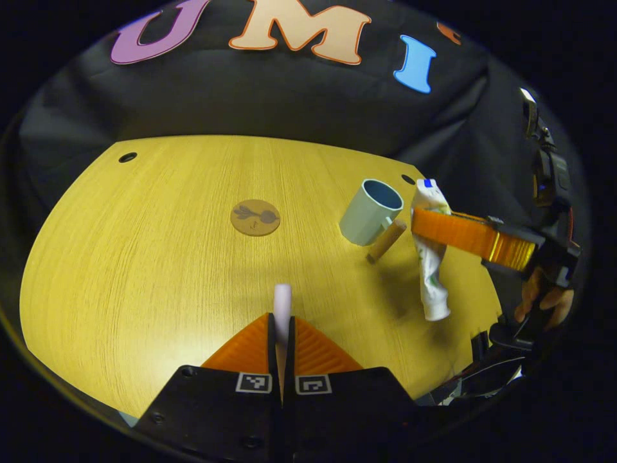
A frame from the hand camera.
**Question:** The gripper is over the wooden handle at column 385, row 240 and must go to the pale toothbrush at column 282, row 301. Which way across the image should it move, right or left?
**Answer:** left

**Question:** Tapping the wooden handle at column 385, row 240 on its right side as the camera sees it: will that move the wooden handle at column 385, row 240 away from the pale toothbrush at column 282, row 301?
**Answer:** no

